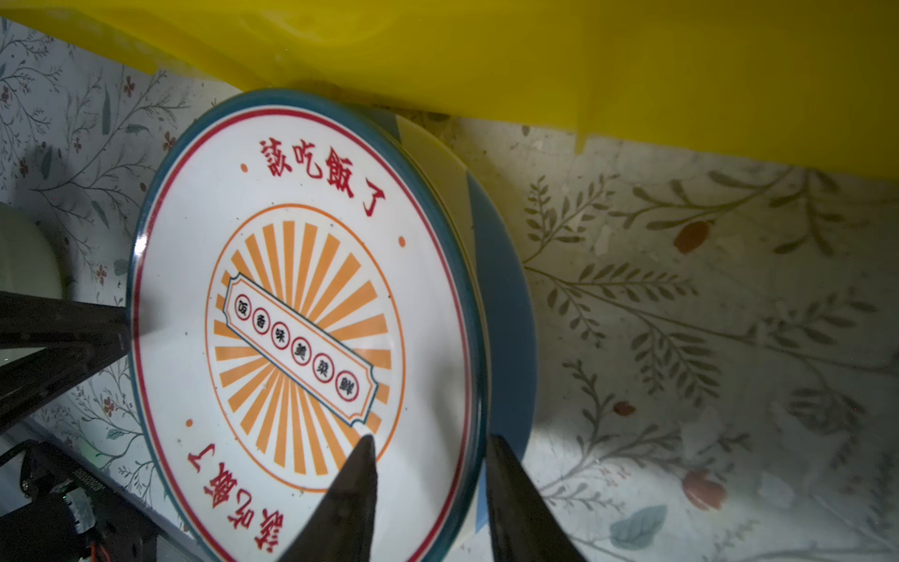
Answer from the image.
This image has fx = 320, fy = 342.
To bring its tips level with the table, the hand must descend 0.046 m.
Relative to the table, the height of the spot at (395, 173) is 0.037 m.
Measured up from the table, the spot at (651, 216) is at 0.000 m.
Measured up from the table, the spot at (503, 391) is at 0.016 m.
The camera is 0.130 m above the table.
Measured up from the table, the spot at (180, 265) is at 0.029 m.
